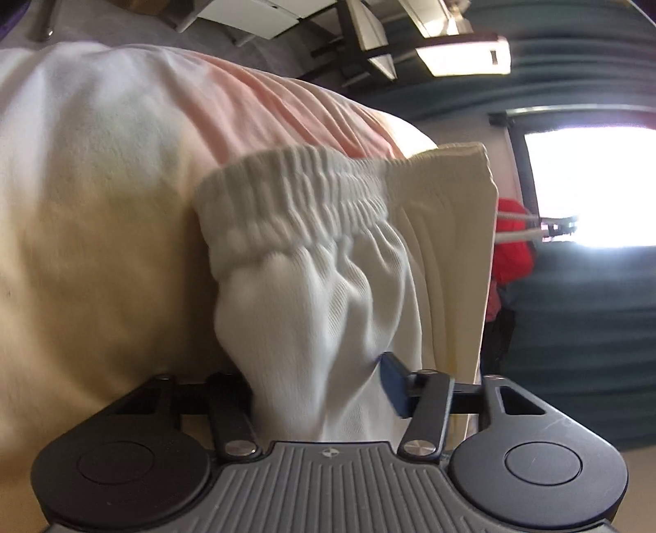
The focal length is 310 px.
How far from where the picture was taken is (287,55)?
116.2 centimetres

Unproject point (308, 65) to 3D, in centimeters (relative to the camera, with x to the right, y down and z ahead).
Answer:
(-11.4, -115.8, 129.4)

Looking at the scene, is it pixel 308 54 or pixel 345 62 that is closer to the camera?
pixel 345 62

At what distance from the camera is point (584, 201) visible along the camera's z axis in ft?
4.269

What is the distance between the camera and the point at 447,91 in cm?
136.6

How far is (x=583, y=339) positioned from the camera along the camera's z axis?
1.421 metres

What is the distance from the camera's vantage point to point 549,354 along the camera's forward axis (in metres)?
1.570

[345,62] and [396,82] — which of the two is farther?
[396,82]

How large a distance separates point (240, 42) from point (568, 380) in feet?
8.529

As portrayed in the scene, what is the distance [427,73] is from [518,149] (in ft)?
2.252

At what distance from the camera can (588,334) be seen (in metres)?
1.396

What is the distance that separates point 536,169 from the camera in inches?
56.55

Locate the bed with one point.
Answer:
(103, 205)

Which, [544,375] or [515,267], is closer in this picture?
[515,267]

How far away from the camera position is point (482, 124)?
4.714 feet

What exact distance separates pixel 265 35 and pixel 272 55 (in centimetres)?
23.5

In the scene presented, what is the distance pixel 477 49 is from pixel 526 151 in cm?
86.7

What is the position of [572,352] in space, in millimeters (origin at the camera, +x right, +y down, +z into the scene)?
(1560, 420, 1476)
